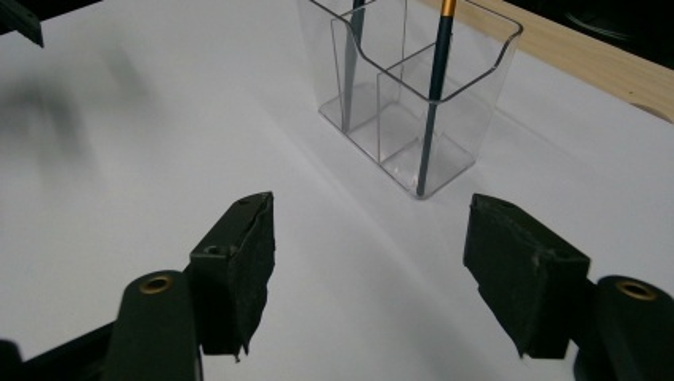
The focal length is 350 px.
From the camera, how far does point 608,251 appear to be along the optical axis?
0.668 feet

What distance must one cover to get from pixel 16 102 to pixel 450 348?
0.463 m

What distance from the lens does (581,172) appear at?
238mm

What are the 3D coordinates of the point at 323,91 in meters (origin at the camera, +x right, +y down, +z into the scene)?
(-0.010, -0.076, 0.266)

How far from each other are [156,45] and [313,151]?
264mm

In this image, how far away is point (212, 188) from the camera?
26.3cm

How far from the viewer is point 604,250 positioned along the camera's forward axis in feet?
0.671

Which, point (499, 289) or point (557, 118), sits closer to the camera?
point (499, 289)

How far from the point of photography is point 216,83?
13.43 inches

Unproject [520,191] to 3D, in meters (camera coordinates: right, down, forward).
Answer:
(0.125, 0.001, 0.233)

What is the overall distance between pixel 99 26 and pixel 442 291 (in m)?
0.502

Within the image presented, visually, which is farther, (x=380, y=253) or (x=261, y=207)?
(x=380, y=253)

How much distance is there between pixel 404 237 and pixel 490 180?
0.076m

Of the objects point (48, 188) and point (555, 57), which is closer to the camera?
point (48, 188)

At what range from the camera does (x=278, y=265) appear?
0.721ft

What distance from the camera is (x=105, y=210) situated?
0.264 m

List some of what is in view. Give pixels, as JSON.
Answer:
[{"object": "clear holder", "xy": [414, 103]}]

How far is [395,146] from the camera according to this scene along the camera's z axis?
21.8 centimetres
